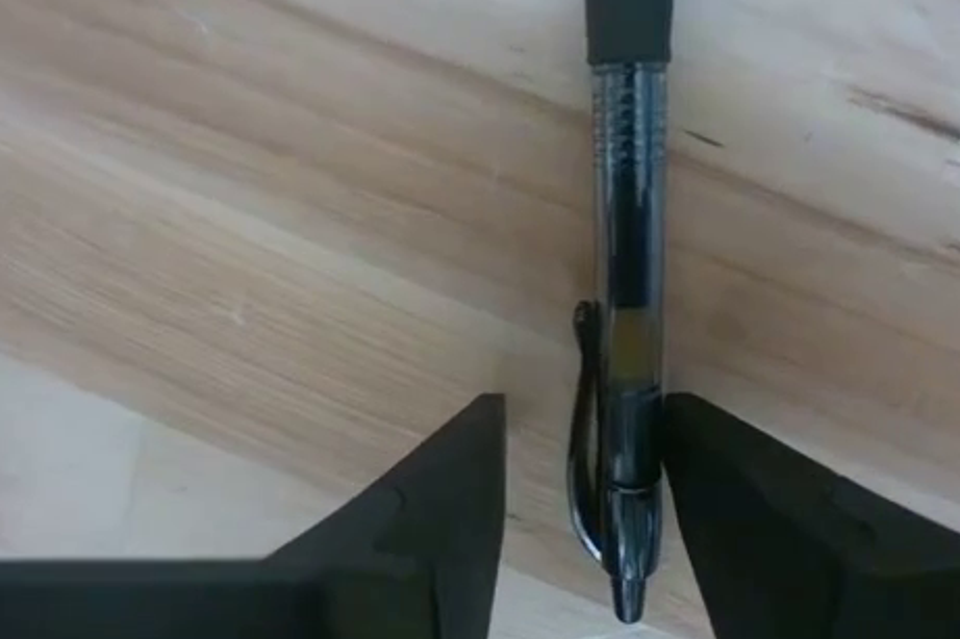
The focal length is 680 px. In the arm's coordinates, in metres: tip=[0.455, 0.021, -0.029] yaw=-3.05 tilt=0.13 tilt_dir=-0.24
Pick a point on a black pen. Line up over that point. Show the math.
Black pen: pixel (632, 234)
Spot straight below the gripper: (588, 412)
Gap right in the image ~ 0.004 m
Gap up in the image ~ 0.035 m
Image right, in the arm's axes = (cos(yaw), sin(yaw)) = (cos(-3.05), sin(-3.05)) = (-0.996, -0.091)
Image up, in the arm's axes = (-sin(yaw), cos(yaw)) = (0.091, -0.996)
Move = gap right * image right + gap up * image up = 0.004 * (-0.996, -0.091) + 0.035 * (0.091, -0.996) = (-0.001, -0.035) m
Goal = tip + move = (0.455, 0.021) + (-0.001, -0.035) = (0.454, -0.014) m
Length of the move = sqrt((-0.001)**2 + (-0.035)**2) = 0.035 m
Lined up already (within 0.02 m)? 0.035 >= 0.02, so no
